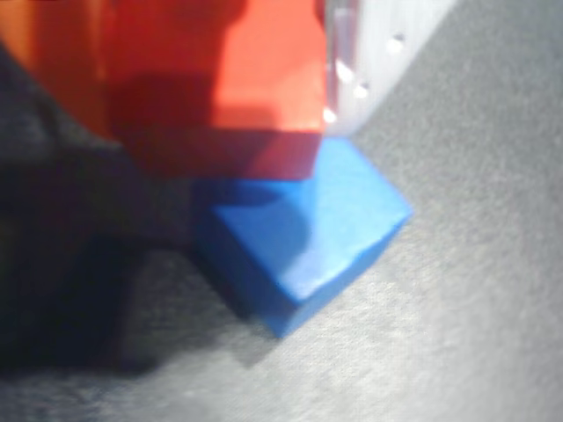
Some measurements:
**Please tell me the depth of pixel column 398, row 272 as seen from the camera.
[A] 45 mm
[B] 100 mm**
B

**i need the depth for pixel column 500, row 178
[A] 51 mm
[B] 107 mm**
B

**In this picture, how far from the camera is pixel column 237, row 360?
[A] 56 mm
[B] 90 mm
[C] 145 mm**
B

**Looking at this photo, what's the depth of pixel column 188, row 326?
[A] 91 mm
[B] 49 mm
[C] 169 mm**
A

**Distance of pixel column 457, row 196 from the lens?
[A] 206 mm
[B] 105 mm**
B

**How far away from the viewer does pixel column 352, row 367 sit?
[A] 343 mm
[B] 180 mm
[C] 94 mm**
C

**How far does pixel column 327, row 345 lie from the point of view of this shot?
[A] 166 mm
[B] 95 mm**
B

